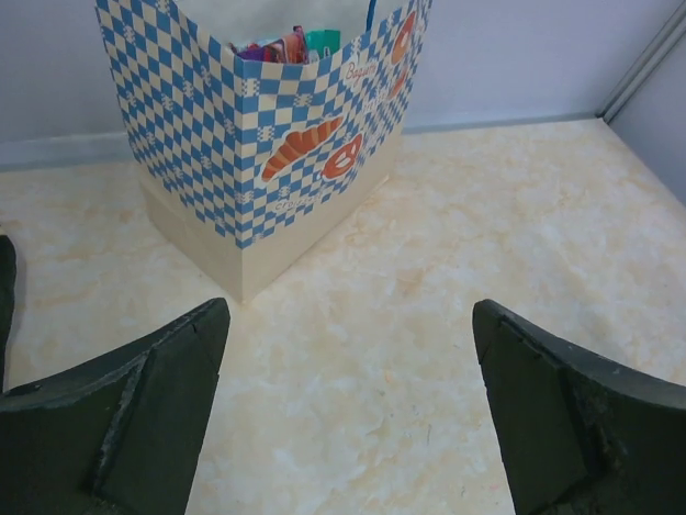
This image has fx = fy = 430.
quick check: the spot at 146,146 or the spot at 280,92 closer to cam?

The spot at 280,92

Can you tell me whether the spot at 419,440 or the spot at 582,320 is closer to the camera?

The spot at 419,440

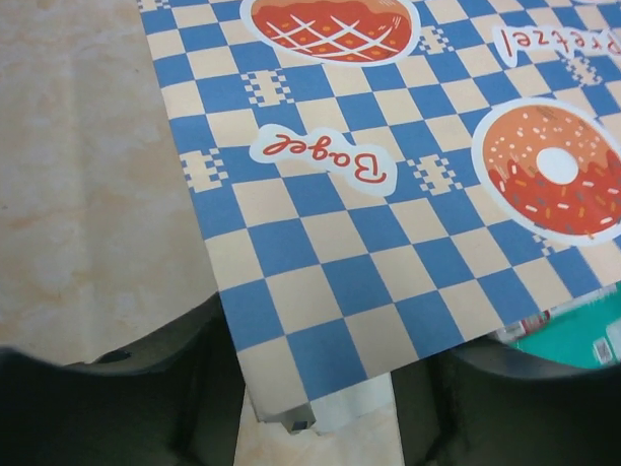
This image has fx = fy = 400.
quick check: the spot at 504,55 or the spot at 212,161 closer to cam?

The spot at 212,161

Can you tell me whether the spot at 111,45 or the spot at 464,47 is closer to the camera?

The spot at 464,47

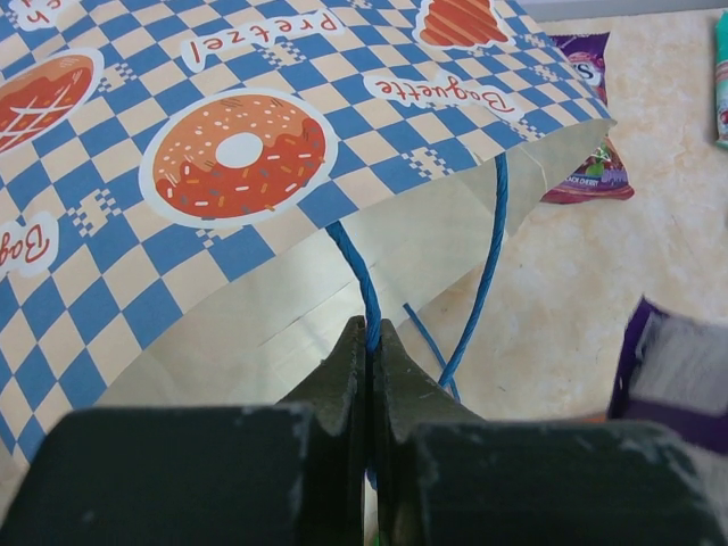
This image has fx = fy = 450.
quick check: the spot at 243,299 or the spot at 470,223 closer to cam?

The spot at 243,299

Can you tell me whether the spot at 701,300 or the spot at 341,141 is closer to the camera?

The spot at 341,141

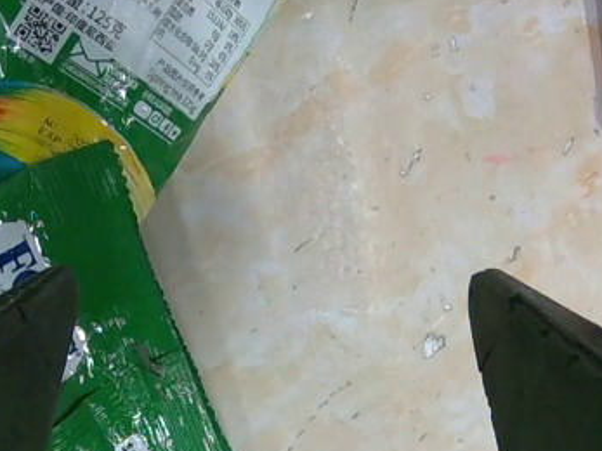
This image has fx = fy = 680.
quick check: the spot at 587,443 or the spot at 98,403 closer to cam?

The spot at 587,443

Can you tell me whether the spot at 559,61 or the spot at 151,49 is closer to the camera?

The spot at 151,49

